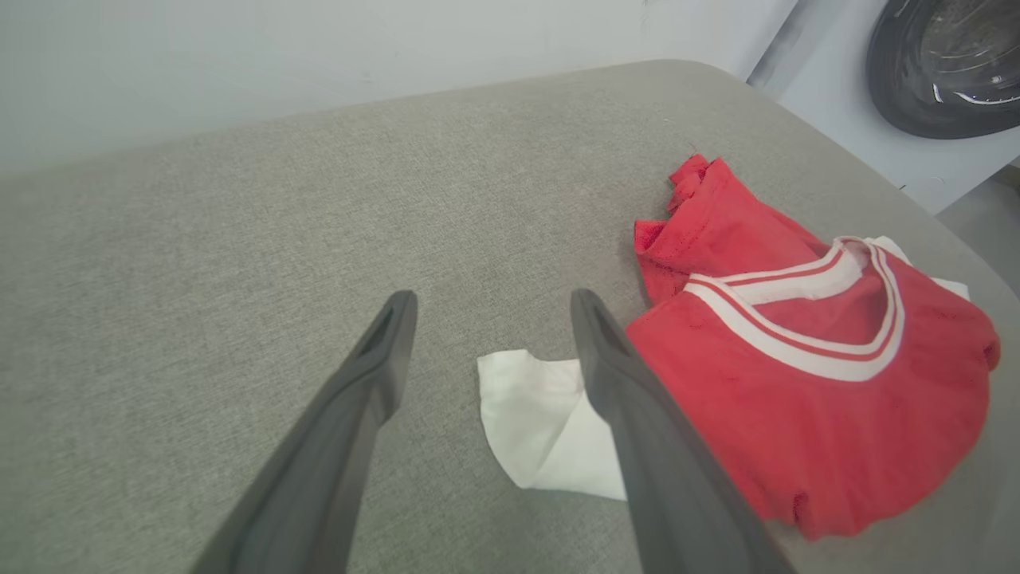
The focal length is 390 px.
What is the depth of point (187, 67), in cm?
36.5
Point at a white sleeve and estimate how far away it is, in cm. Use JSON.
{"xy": [543, 422], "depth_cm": 17.5}
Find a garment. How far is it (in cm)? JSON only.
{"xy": [805, 367], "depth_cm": 18.0}
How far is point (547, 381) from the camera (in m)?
0.181
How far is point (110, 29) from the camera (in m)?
0.313
